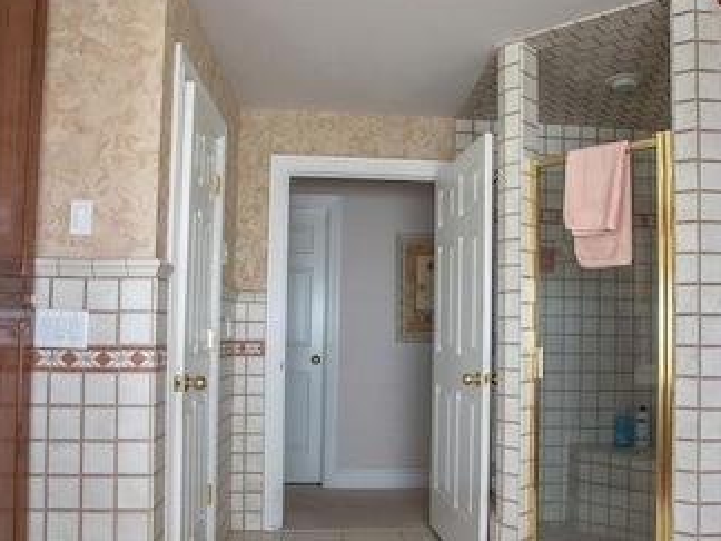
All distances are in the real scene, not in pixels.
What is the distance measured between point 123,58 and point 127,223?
506mm

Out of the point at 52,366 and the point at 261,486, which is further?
the point at 261,486

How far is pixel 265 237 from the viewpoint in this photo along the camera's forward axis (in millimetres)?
3723

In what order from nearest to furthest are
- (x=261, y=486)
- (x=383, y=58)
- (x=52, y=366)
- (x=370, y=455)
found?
(x=52, y=366) < (x=383, y=58) < (x=261, y=486) < (x=370, y=455)

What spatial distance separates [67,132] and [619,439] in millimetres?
3105

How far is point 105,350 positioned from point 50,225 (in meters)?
0.41

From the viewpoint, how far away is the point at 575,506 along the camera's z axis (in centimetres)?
367

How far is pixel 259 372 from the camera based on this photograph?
368cm

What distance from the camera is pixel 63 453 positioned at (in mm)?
2088

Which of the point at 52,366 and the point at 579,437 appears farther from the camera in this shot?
the point at 579,437

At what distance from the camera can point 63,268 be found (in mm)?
2135

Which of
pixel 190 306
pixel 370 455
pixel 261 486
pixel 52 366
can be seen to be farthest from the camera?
pixel 370 455

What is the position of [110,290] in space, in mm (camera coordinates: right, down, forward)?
(-749, 64, 2131)

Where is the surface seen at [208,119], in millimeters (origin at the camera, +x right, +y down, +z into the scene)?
(-575, -572, 2712)

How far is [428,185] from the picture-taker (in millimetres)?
4825

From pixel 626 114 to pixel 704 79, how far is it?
1.41 meters

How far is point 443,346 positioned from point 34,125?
2.06 m

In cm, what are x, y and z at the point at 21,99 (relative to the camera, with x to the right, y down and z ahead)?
(-94, -47, 202)

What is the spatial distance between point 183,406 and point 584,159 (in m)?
1.74

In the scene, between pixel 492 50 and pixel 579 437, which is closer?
pixel 492 50

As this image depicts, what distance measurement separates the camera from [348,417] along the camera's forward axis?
4.84 metres

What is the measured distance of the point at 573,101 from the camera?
351 cm

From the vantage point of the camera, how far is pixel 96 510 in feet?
6.78
